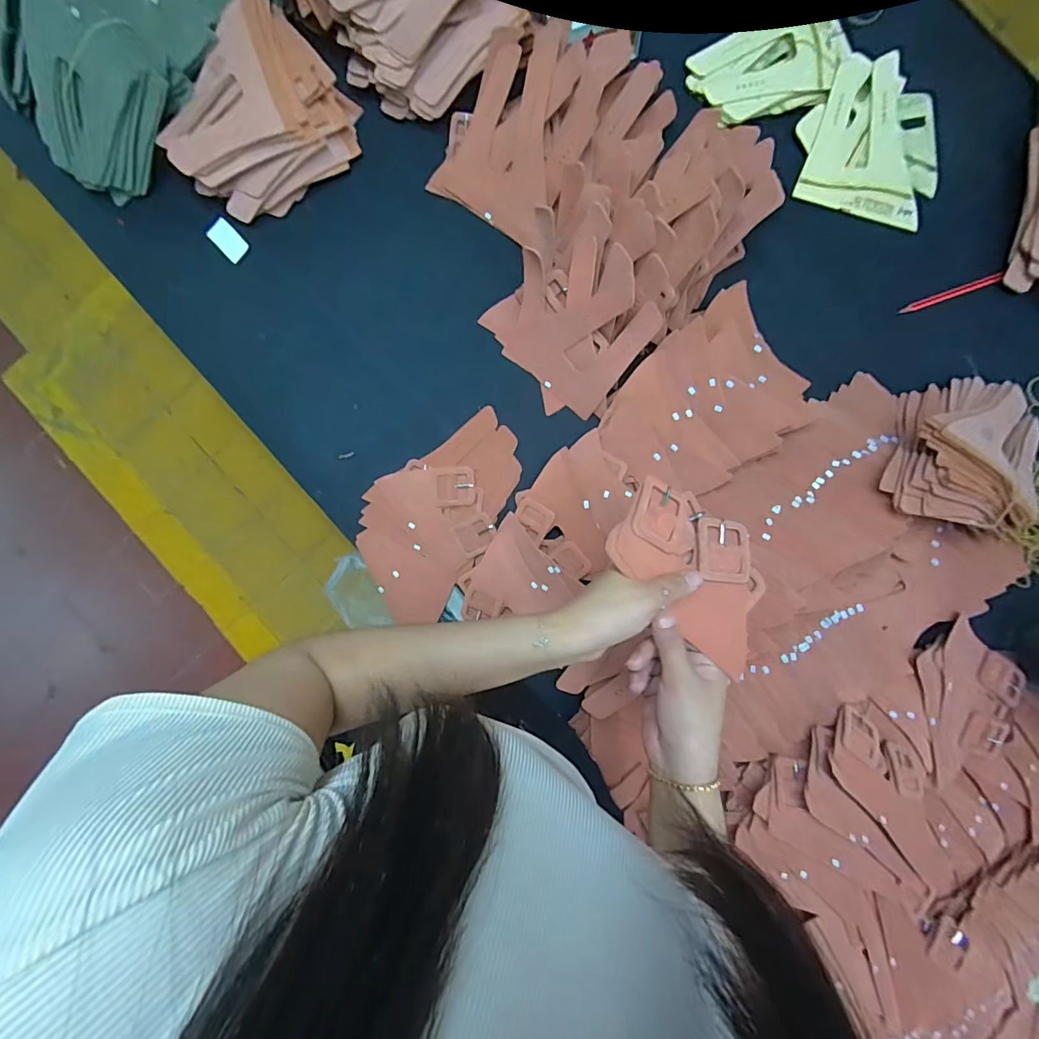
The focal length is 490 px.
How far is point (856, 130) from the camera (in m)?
0.557
